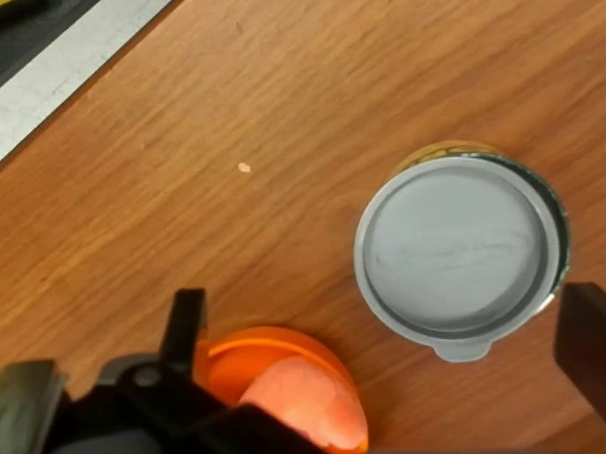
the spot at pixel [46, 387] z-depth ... 105 millimeters
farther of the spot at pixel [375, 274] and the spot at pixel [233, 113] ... The spot at pixel [233, 113]
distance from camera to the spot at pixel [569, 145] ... 265 millimeters
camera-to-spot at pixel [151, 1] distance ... 1033 millimeters
